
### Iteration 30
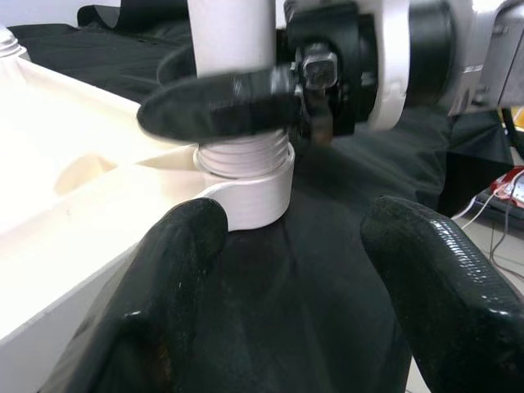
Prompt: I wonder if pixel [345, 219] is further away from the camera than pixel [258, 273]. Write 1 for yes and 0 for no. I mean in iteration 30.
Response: 1

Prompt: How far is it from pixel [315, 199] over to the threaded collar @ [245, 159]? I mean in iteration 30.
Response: approx 6.9 cm


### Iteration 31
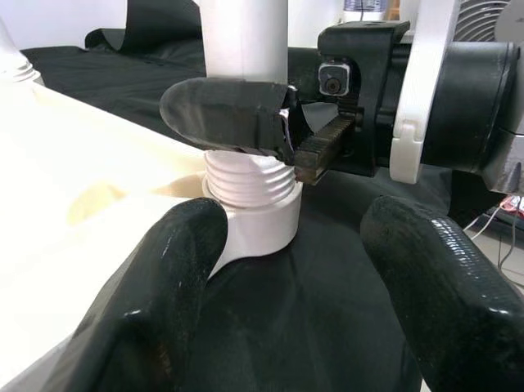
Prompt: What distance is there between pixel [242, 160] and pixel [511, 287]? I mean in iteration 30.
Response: Around 10.8 cm, point to point.

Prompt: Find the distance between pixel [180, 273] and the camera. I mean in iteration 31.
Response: That's 6.7 cm.

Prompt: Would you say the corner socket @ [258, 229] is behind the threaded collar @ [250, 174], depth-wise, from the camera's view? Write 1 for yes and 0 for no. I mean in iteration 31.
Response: 1

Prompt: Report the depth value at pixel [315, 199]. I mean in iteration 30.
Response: Its depth is about 20.1 cm.

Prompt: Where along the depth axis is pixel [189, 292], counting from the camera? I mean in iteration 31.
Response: 7.1 cm.

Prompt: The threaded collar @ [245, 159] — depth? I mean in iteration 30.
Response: The camera is 14.7 cm from the threaded collar @ [245, 159].

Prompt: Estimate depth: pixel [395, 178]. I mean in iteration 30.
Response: Pixel [395, 178] sits about 22.0 cm away.

